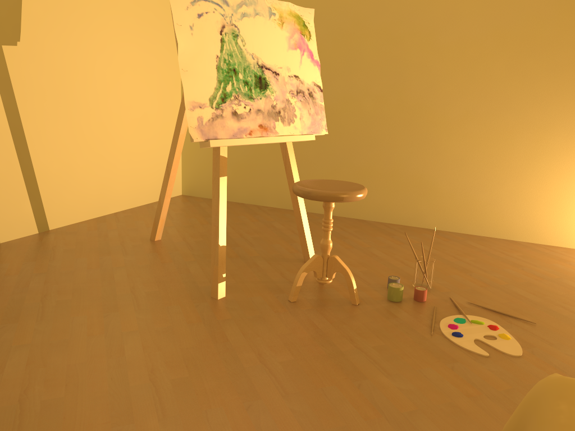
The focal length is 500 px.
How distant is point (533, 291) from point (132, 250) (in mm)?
2268

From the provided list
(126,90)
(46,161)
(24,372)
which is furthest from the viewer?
(126,90)

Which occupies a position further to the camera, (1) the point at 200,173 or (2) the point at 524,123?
(1) the point at 200,173

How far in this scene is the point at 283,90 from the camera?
8.68 feet

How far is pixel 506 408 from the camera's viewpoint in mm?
1594

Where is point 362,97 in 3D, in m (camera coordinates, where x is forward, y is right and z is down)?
(3.84, 0.58, -0.91)

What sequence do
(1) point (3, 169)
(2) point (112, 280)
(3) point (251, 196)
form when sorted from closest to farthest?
(2) point (112, 280) < (1) point (3, 169) < (3) point (251, 196)

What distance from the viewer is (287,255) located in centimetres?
304

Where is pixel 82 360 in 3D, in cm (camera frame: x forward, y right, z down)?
(177, -73, 51)

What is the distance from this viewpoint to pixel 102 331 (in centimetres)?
198

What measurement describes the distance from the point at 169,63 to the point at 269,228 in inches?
69.9

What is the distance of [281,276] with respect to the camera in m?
2.68

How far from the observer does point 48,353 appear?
1.81 metres

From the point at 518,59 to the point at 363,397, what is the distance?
108 inches

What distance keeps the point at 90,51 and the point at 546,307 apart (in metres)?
3.26

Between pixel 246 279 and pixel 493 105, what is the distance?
7.14ft

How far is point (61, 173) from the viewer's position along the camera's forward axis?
3.39 m

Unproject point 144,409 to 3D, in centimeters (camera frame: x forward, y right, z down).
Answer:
(151, -44, 59)

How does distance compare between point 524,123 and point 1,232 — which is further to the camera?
point 524,123

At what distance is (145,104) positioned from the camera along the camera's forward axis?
4072 mm

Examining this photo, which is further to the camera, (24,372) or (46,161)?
(46,161)

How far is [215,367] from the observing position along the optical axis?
5.78 ft

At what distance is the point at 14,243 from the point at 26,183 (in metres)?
0.39
